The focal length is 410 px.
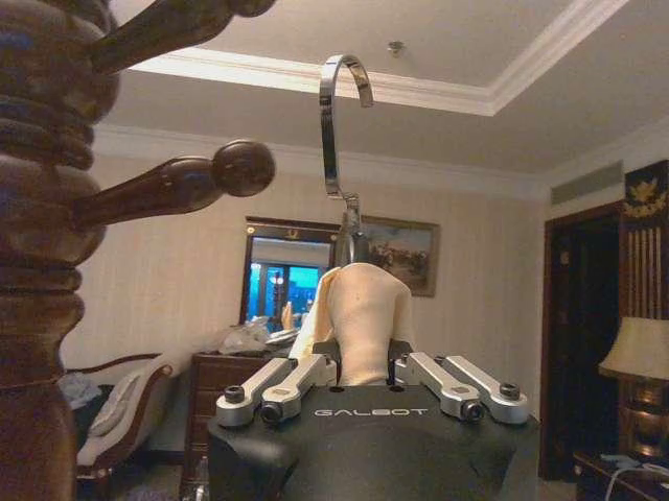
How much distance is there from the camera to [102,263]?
314.6cm

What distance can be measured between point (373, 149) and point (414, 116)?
2.233 ft

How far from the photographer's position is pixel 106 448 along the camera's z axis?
2326mm

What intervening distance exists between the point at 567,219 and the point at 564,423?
5.349ft

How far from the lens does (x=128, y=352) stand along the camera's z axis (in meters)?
3.110

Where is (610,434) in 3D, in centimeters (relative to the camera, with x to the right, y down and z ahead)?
(207.2, 135.2, 307.8)

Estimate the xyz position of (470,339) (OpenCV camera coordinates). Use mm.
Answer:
(1135, 708, 3464)

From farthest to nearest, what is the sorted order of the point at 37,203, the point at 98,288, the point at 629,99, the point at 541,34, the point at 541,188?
the point at 541,188, the point at 98,288, the point at 629,99, the point at 541,34, the point at 37,203

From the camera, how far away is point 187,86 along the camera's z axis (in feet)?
8.226

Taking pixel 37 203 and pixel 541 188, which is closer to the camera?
pixel 37 203

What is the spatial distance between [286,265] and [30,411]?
3.071 metres

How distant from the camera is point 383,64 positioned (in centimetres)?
231.3

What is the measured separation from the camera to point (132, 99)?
8.970ft

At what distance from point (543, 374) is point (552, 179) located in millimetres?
1667

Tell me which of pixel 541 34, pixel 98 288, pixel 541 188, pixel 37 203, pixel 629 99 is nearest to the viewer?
pixel 37 203

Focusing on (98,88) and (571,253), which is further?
(571,253)

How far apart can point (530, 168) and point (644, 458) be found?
7.404 feet

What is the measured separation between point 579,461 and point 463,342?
4.496ft

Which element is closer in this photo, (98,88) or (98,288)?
(98,88)

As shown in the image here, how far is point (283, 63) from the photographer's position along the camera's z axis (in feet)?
7.762

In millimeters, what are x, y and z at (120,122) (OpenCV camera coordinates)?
(-1633, -1012, 3103)

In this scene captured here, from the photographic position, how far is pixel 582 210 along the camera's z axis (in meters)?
3.139

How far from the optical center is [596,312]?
10.590ft
